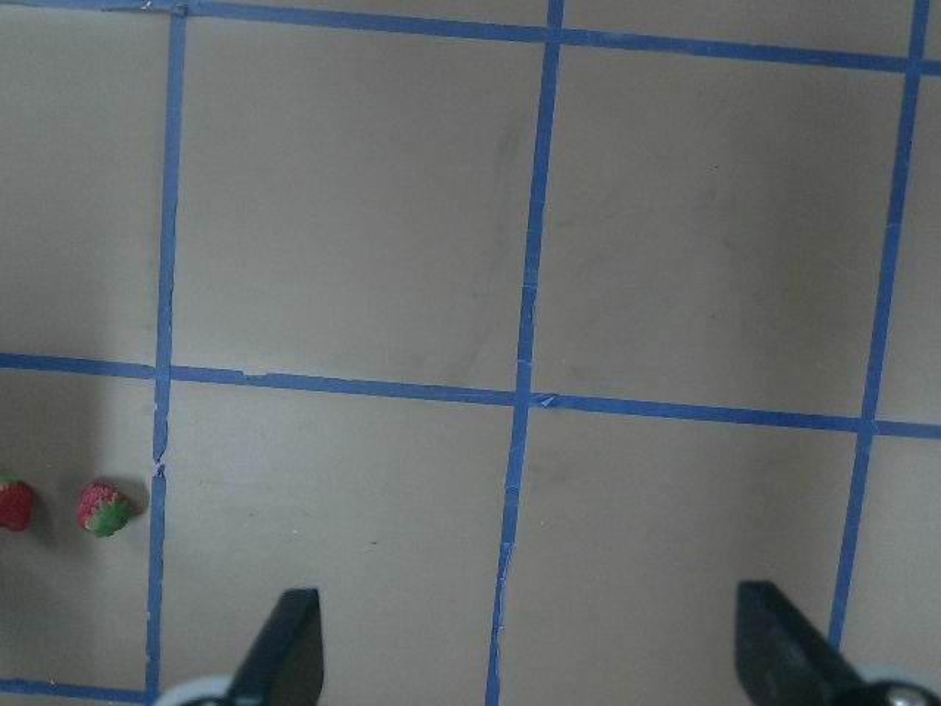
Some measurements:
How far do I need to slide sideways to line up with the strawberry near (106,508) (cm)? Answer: 25.6 left
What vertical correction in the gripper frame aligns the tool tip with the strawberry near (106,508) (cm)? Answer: 7.3 down
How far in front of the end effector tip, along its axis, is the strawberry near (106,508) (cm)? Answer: 27.9
